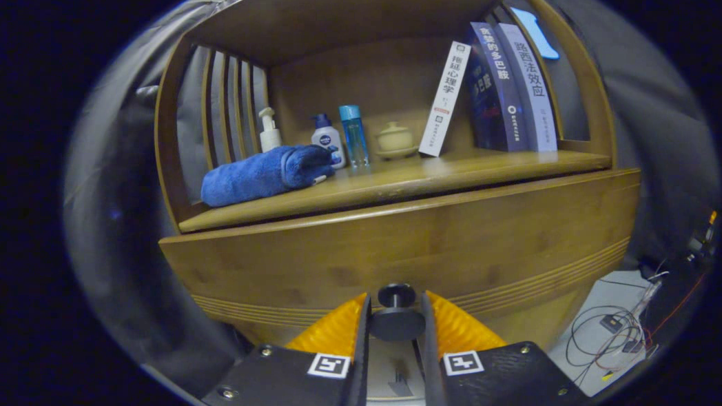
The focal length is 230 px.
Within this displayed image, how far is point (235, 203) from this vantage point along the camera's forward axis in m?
0.267

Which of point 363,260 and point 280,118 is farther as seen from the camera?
point 280,118

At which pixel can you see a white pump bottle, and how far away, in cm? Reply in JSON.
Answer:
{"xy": [269, 130], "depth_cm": 43.2}

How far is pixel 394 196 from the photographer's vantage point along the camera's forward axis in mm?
170

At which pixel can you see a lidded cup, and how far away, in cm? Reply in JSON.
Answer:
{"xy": [395, 139], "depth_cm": 39.8}

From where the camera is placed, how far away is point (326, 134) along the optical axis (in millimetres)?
442

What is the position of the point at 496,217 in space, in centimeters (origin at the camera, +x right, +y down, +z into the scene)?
(9.0, 1.1, 13.1)

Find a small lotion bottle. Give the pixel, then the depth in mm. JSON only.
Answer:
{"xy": [328, 139], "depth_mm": 446}

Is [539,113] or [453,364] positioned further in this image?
[539,113]

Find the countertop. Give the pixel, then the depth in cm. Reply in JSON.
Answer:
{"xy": [475, 171], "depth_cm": 16.2}

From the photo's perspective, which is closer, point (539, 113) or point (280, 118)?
point (539, 113)

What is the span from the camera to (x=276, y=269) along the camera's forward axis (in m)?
0.163

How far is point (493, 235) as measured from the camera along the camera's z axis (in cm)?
13.3

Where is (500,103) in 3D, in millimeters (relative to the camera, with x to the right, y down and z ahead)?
(187, -165, 243)

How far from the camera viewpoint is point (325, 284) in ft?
0.521

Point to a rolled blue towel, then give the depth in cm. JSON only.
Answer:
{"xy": [265, 175], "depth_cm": 24.3}

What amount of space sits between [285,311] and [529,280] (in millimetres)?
213

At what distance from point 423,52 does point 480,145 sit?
30.9 cm

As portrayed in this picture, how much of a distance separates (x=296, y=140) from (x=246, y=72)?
247 mm

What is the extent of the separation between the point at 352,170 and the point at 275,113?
1.053 feet

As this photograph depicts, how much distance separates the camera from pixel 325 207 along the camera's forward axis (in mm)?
182

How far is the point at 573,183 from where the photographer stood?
4.52 inches
